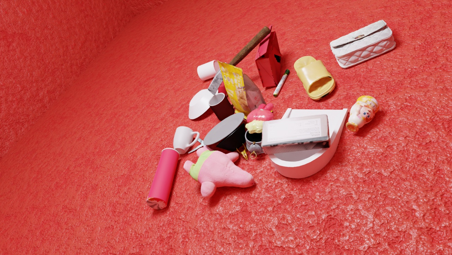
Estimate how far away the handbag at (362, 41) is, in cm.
112.1
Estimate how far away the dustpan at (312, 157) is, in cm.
94.1
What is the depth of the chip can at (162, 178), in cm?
113.2
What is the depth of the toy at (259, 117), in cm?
103.8
